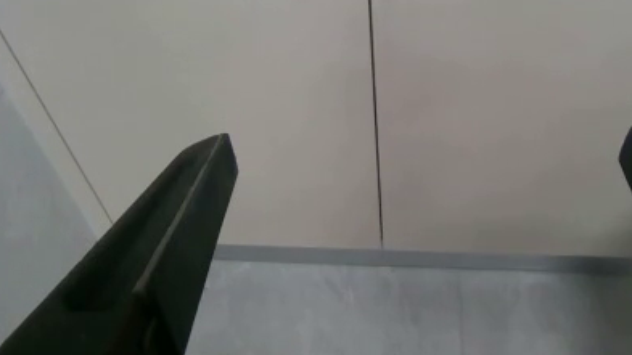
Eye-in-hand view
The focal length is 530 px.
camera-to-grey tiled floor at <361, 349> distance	0.75 m
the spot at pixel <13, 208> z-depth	0.65 m
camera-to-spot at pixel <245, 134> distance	0.63 m
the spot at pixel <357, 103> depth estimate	0.57 m
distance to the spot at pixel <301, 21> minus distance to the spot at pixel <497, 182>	-0.11 m
